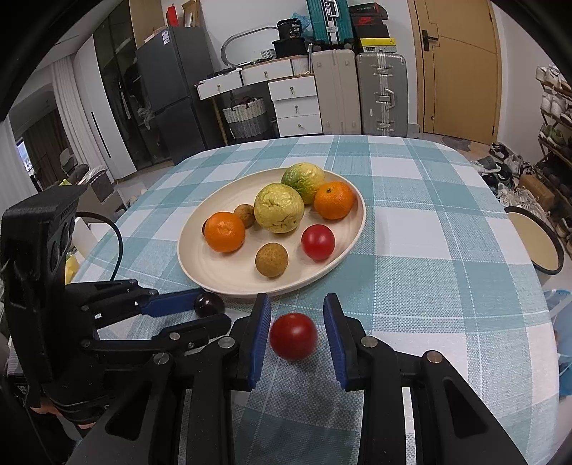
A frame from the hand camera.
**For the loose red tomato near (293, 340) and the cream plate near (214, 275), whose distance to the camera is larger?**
The cream plate

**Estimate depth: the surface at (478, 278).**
0.147 meters

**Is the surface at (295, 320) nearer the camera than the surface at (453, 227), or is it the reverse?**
The surface at (295, 320)

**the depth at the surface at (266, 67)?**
1.184 meters

